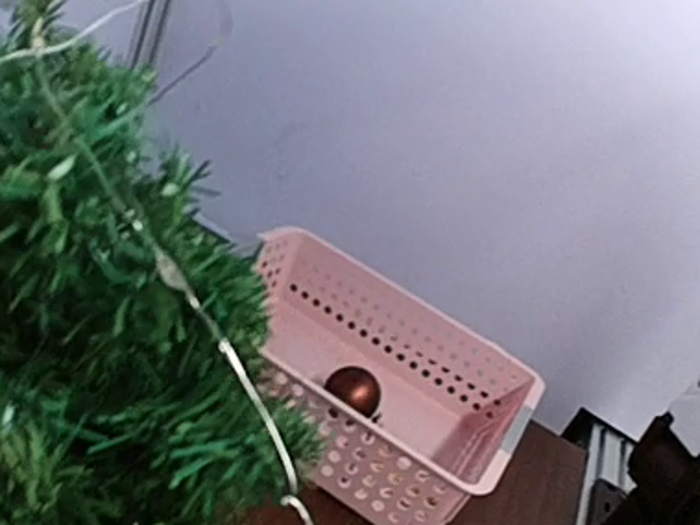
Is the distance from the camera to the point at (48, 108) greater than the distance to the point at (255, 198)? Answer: no
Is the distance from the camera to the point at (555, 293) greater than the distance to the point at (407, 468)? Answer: yes
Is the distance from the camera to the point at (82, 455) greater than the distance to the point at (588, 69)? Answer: no
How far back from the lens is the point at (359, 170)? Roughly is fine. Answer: 72 centimetres
